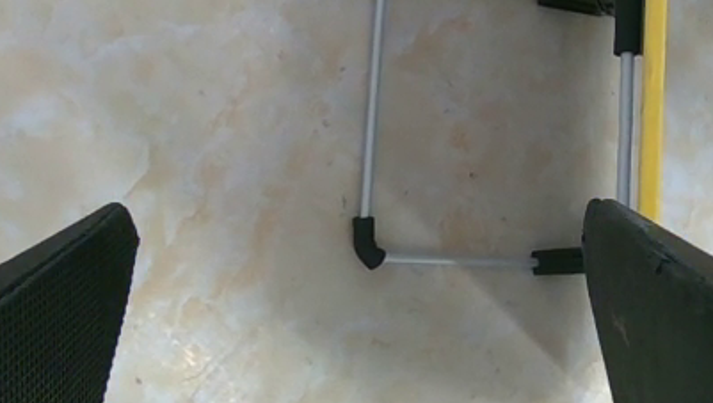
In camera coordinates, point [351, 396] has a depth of 378 mm.
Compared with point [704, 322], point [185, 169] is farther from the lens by 249 mm.
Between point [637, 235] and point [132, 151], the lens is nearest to point [637, 235].
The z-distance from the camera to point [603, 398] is 433 mm.
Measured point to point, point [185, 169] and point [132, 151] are 25 mm apart.
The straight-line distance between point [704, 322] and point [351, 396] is 294 mm.
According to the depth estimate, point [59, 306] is 113 mm from the camera.
